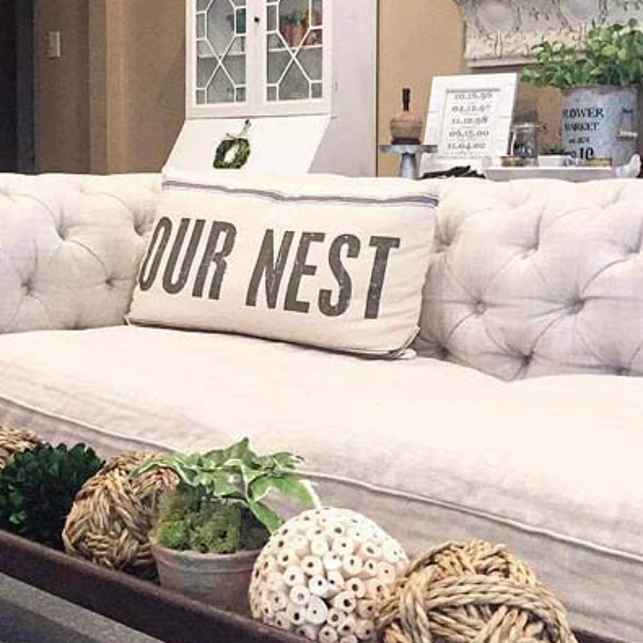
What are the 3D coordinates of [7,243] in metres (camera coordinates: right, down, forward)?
(-0.63, -0.16, 2.43)

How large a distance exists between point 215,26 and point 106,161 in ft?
3.36

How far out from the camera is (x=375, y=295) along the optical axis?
217 centimetres

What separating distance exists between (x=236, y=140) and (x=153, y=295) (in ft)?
6.57

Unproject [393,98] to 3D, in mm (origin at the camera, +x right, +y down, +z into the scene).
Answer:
(248, -771, 4263)

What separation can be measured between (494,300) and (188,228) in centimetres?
63

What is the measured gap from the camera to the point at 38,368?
6.86 feet

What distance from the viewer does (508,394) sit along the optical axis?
6.13 ft

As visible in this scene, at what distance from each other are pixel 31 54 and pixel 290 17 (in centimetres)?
202

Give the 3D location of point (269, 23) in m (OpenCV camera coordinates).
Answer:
(-0.18, -1.06, 4.33)

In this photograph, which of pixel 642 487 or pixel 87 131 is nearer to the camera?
pixel 642 487

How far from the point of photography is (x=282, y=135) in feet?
13.9

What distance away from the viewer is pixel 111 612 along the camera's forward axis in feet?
3.29

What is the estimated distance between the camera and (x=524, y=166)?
10.6ft

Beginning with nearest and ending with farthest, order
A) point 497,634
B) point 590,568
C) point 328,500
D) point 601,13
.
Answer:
point 497,634
point 590,568
point 328,500
point 601,13

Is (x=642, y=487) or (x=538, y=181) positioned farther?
(x=538, y=181)

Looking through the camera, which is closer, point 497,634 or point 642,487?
point 497,634

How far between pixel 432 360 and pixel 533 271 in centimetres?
24

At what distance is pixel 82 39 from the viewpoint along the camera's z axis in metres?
5.44

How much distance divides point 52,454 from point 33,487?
46mm

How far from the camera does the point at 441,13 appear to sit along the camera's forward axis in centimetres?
408

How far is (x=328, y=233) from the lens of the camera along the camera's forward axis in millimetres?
2249

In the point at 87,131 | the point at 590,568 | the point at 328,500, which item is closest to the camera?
the point at 590,568
